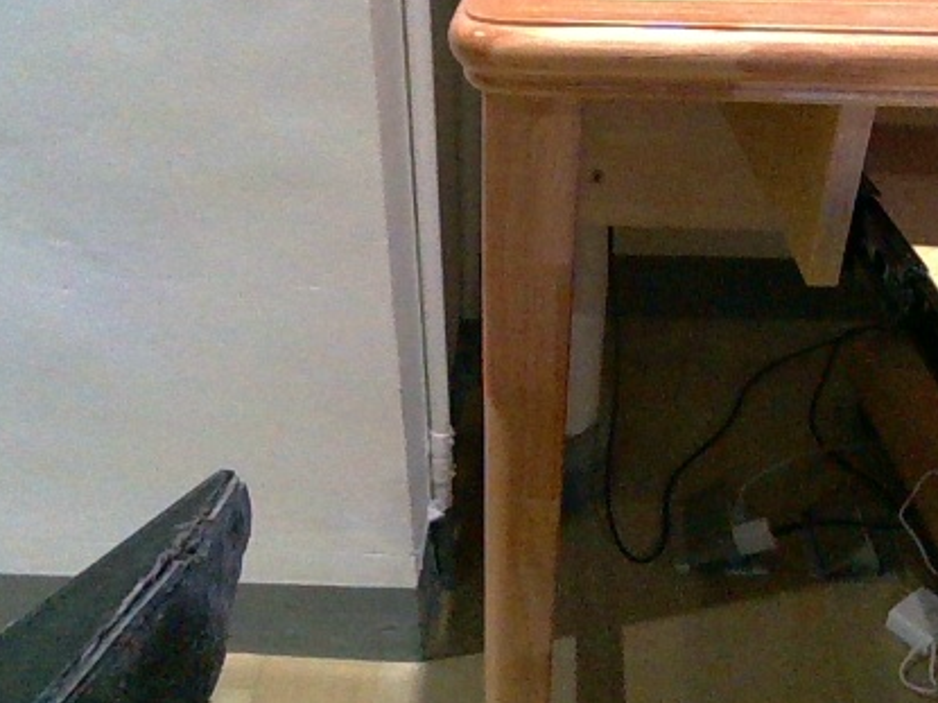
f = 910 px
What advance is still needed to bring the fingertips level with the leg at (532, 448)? 0.267m
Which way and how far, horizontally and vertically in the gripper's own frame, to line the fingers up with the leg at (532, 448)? left by 0.005m / down by 0.199m
